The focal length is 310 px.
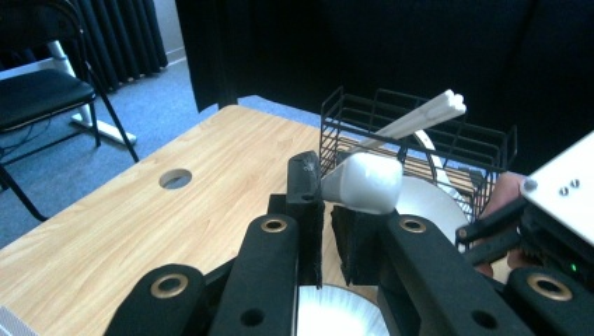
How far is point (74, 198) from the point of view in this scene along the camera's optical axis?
1.29 meters

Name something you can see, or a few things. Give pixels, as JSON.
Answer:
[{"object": "white spoon", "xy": [364, 184]}]

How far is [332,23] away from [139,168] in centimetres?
104.4

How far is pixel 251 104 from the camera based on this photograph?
1946 mm

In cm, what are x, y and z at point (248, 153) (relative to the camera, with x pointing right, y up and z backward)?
(-8.4, 2.7, -53.0)

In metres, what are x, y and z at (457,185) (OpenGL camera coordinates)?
(0.252, -0.026, -0.477)

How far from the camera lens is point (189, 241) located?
382mm

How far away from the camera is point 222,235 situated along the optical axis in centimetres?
39.0

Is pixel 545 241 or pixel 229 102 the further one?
pixel 229 102

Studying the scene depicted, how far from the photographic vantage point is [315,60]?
1378 millimetres

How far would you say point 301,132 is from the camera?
0.59 meters

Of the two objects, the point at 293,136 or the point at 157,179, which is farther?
the point at 293,136

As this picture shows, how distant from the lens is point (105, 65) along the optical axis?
6.407 feet

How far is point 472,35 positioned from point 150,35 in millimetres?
2061

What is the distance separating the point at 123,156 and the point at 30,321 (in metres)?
1.37

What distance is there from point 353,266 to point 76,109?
2.25 metres

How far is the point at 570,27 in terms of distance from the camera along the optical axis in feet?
2.94
